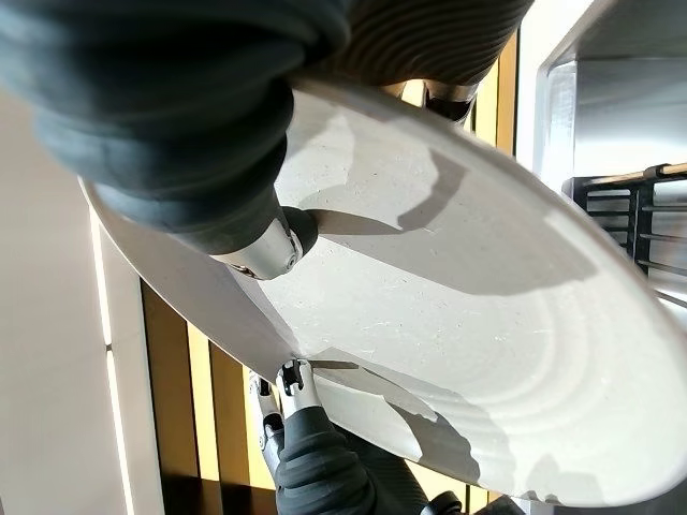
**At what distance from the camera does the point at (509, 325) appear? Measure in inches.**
5.2 inches

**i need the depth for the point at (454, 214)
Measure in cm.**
10.7 centimeters

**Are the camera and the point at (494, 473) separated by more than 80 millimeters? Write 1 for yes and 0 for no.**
1

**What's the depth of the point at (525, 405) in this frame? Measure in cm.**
15.3 centimeters

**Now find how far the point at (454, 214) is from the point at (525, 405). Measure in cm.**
10.3 centimeters

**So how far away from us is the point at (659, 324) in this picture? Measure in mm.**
77 millimeters

